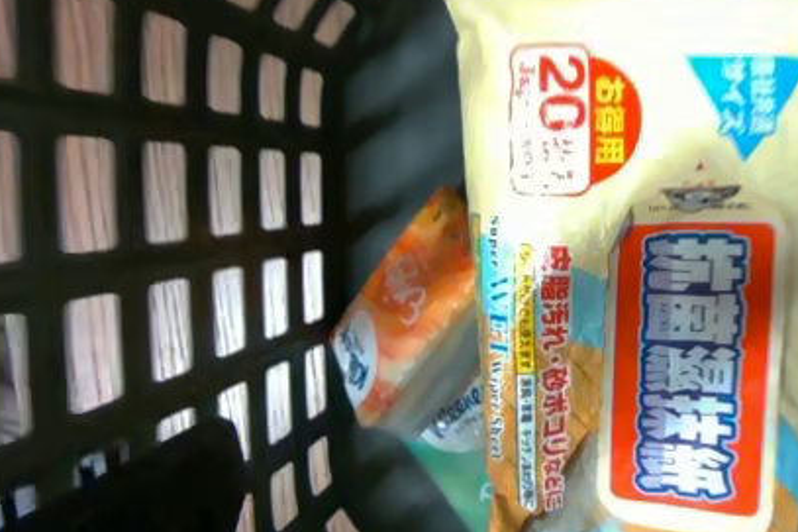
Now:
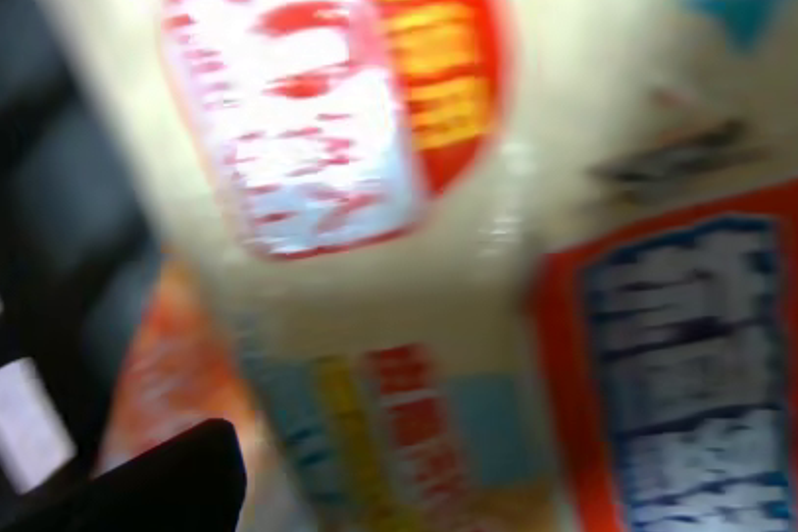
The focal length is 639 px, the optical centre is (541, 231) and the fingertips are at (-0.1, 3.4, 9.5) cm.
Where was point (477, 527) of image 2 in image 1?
[564, 367]
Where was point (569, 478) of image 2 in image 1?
[615, 359]
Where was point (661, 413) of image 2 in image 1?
[673, 334]
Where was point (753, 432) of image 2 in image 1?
[719, 363]
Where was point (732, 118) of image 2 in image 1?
[734, 185]
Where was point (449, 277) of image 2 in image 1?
[592, 221]
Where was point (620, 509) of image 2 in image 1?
[639, 392]
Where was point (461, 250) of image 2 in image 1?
[599, 210]
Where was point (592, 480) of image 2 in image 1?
[627, 366]
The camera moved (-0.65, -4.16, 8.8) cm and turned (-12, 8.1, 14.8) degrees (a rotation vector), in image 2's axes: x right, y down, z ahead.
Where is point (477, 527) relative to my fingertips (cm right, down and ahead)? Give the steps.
In image 1: (564, 367)
Lens distortion: small
Corrected for the turn = (564, 367) rotated by (12, -8.1, -14.8) degrees = (491, 234)
Shift in y = 234 − 527 = -293 px
Pixels from centre = 234 − 231 = 3 px
Depth = (focal length × move down − pixels from centre × move ahead) ÷ shift = (639 × (-4.16) − 3 × 8.8) ÷ (-293) = (-2658.24 − 26.4) ÷ (-293) = -2684.64 ÷ (-293) = 9.2 cm
Right of the camera = (x − centre x) × depth ÷ focal length = (477 − 541) × 9.2 ÷ 639 = -0.9 cm
Down from the camera = (y − centre y) × depth ÷ focal length = (527 − 231) × 9.2 ÷ 639 = 4.3 cm
Offset = (right, down, depth) − fingertips = (-0.9, 4.3, 9.2) − (-0.1, 3.4, 9.5) = (-0.8, 0.9, -0.3) cm
If I closed now, would that point be between the fingertips? yes
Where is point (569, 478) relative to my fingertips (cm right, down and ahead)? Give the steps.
In image 1: (615, 359)
Lens distortion: small
Corrected for the turn = (615, 359) rotated by (12, -8.1, -14.8) degrees = (537, 213)
Shift in y = 213 − 478 = -265 px
Pixels from centre = 213 − 231 = -18 px
Depth = (focal length × move down − pixels from centre × move ahead) ÷ shift = (639 × (-4.16) − (-18) × 8.8) ÷ (-265) = (-2658.24 − (-158.4)) ÷ (-265) = -2499.84 ÷ (-265) = 9.4 cm
Right of the camera = (x − centre x) × depth ÷ focal length = (569 − 541) × 9.4 ÷ 639 = 0.4 cm
Down from the camera = (y − centre y) × depth ÷ focal length = (478 − 231) × 9.4 ÷ 639 = 3.6 cm
Offset = (right, down, depth) − fingertips = (0.4, 3.6, 9.4) − (-0.1, 3.4, 9.5) = (0.5, 0.2, -0.1) cm
If I closed now, would that point be between the fingertips? yes
